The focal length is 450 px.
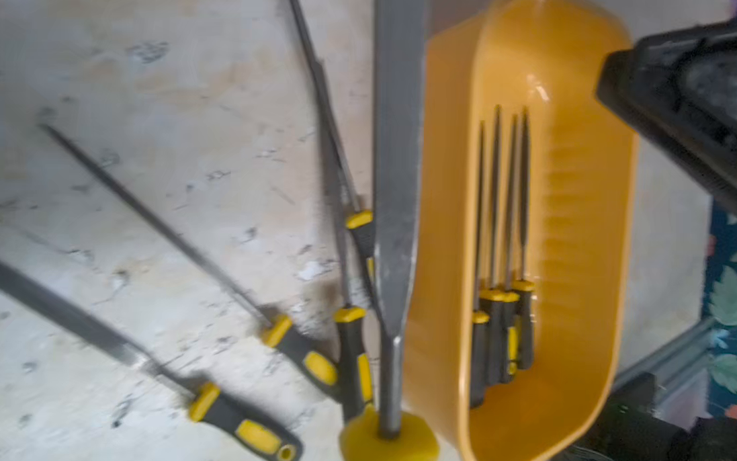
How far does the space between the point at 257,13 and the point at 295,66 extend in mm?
26

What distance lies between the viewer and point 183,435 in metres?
0.205

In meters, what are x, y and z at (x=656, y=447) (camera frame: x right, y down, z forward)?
(0.258, 0.182, 0.380)

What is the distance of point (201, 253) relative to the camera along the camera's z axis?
20.3 cm

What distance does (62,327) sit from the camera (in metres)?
0.176

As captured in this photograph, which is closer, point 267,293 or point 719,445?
point 267,293

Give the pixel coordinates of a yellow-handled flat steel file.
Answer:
(400, 55)

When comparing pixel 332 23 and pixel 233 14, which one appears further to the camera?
pixel 332 23

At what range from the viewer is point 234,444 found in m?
0.220

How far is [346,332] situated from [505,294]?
14.0 centimetres

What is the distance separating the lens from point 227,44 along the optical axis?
0.202m

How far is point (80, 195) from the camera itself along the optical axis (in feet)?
0.578

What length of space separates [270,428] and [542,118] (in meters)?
0.268

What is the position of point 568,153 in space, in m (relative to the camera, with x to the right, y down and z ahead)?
(0.146, -0.052, 0.324)

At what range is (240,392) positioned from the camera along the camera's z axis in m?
0.219

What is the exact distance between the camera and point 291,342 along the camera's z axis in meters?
0.219

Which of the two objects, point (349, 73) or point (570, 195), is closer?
point (349, 73)

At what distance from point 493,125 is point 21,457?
0.290 metres
